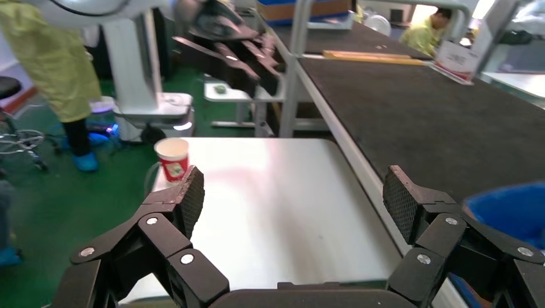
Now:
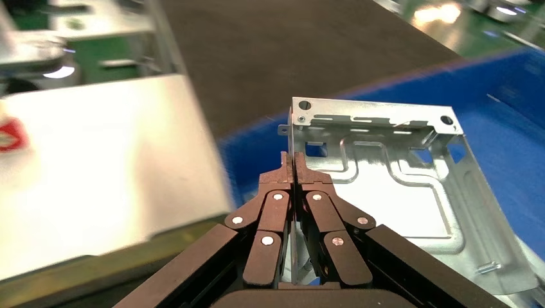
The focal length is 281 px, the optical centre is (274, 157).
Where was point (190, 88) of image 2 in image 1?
[360, 151]
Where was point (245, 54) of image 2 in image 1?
[401, 128]
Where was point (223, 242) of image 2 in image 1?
on the gripper
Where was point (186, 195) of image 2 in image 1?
[323, 252]
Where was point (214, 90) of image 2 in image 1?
[383, 155]
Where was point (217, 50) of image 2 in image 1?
[373, 122]
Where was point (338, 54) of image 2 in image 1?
[495, 140]
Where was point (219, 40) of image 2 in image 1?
[372, 113]
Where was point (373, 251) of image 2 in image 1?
on the gripper
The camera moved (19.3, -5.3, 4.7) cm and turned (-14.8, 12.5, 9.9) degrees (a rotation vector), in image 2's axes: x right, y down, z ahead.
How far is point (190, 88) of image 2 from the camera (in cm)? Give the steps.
Match in image 1: (360, 151)
Lens distortion: small
With the camera's turn undone = (360, 151) rotated by (14.8, -12.5, -9.9) degrees = (290, 68)
Disparity in x = 290 - 190 = 100 px
Pixels from centre = 290 - 274 = 16 px
Depth = (focal length * move right - pixels from centre * move ahead) / disparity = (281 * 19.3 - 16 * 4.7) / 100 = (5423.3 - 75.2) / 100 = 5348.1 / 100 = 53.5 cm
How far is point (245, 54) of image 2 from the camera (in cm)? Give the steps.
Match in image 1: (401, 128)
Lens distortion: small
With the camera's turn undone = (401, 128) rotated by (14.8, -12.5, -9.9) degrees = (326, 39)
Disparity in x = 326 - 245 = 81 px
Pixels from centre = 326 - 274 = 52 px
Depth = (focal length * move right - pixels from centre * move ahead) / disparity = (281 * 19.3 - 52 * 4.7) / 81 = (5423.3 - 244.4) / 81 = 5178.9 / 81 = 63.9 cm
